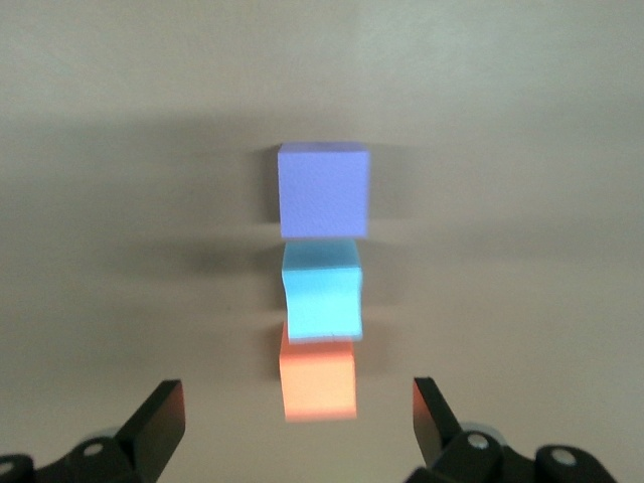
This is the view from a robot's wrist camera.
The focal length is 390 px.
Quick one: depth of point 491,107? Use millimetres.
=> 297 mm.
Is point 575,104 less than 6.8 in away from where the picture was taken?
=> No.
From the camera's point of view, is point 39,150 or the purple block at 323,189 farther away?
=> Point 39,150.
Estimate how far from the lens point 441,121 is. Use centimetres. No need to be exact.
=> 30 cm.
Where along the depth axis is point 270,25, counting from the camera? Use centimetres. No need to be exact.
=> 27 cm.
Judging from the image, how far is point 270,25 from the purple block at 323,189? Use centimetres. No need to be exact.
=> 13 cm.
